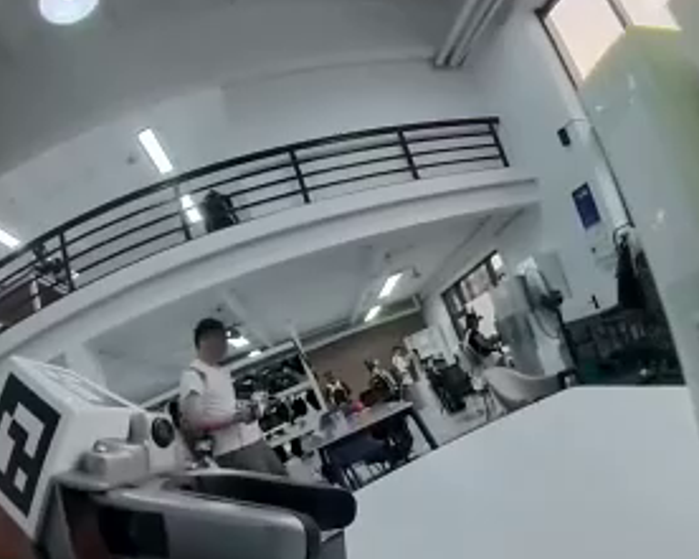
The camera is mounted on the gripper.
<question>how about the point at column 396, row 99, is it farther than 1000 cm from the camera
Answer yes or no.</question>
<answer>No.</answer>
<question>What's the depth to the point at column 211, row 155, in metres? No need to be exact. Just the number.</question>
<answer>4.62</answer>
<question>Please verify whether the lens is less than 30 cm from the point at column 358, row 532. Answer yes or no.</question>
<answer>No.</answer>
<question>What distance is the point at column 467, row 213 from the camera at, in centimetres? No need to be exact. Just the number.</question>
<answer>436</answer>
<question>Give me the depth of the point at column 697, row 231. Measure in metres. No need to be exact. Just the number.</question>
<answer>0.13</answer>
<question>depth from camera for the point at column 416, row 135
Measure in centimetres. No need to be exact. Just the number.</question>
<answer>482</answer>
